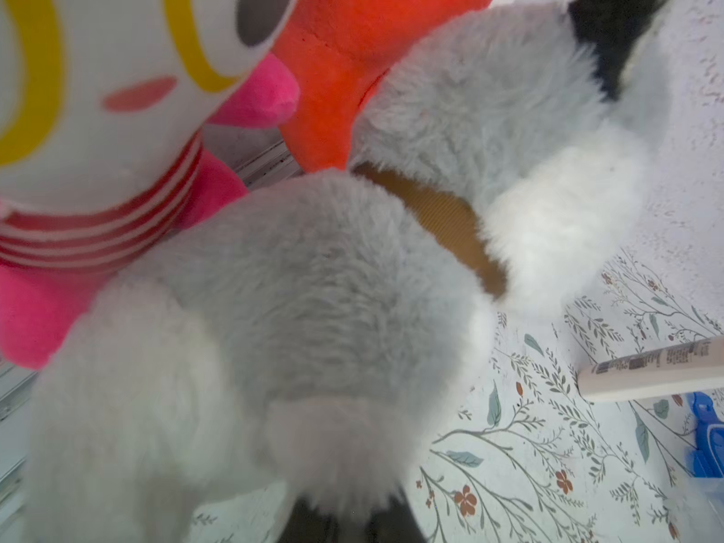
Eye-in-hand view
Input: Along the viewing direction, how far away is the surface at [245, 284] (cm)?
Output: 7.8 centimetres
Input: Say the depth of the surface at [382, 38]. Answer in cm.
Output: 13.6 centimetres
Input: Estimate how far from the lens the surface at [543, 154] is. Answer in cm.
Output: 8.2 centimetres
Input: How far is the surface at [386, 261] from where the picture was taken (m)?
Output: 0.079 metres
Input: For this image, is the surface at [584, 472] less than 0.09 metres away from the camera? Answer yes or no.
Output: No
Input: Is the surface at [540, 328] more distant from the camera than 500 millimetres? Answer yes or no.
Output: No
